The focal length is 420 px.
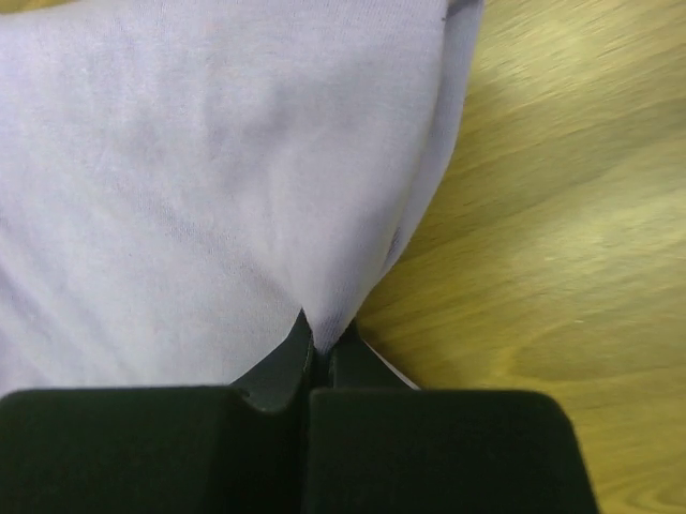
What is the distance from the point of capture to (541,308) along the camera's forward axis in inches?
5.86

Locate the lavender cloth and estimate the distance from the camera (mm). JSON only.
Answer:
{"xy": [193, 161], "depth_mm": 153}

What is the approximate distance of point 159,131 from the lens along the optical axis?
5.95 inches

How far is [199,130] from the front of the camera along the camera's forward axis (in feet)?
0.485

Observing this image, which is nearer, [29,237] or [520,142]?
[520,142]

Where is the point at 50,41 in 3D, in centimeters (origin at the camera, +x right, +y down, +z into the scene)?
(-10.7, -7.9, 15.1)

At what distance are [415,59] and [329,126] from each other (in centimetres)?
3.4

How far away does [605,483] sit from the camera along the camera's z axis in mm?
163

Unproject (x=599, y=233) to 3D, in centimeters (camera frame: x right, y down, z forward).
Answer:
(8.3, -0.8, 13.7)

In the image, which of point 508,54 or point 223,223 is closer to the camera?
point 508,54

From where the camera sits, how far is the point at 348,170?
139 mm

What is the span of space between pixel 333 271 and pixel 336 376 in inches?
2.19

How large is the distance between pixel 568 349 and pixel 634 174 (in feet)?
0.209

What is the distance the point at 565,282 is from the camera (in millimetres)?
144

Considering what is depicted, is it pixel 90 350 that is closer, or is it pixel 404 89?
pixel 404 89

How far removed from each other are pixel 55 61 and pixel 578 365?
22.1 centimetres

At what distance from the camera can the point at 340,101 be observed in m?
0.135

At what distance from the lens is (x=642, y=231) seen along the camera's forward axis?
0.438ft
